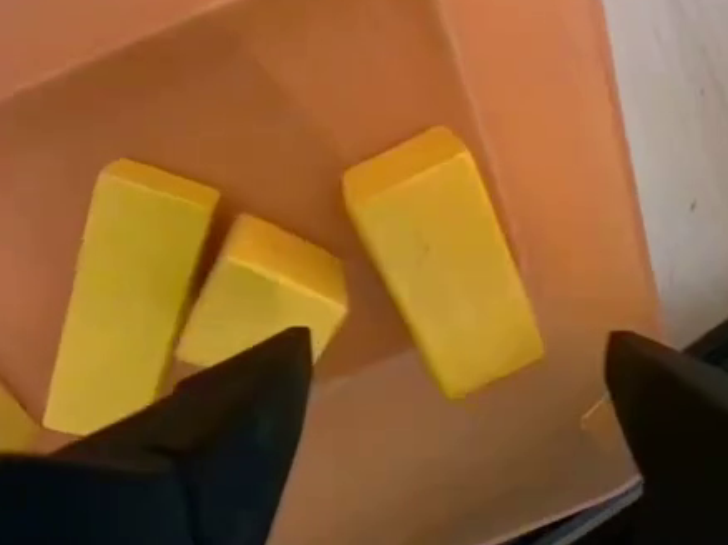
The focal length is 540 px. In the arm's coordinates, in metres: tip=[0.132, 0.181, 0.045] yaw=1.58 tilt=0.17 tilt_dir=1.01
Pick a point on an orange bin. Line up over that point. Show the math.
Orange bin: pixel (529, 103)
Where the gripper would land: (446, 292)
Offset right in the image: about 0.030 m
Offset up in the image: about 0.037 m
Image right, in the arm's axes = (cos(yaw), sin(yaw)) = (cos(1.58), sin(1.58)) = (-0.009, 1.000)
Image up, in the arm's axes = (-sin(yaw), cos(yaw)) = (-1.000, -0.009)
Move = offset right * image right + offset up * image up = 0.030 * (-0.009, 1.000) + 0.037 * (-1.000, -0.009) = (-0.037, 0.030) m
Goal = tip + move = (0.132, 0.181) + (-0.037, 0.030) = (0.095, 0.211) m
Length of the move = sqrt((-0.037)^2 + 0.030^2) = 0.048 m
Lined up to begin with (within 0.02 m)? 0.048 >= 0.02, so no
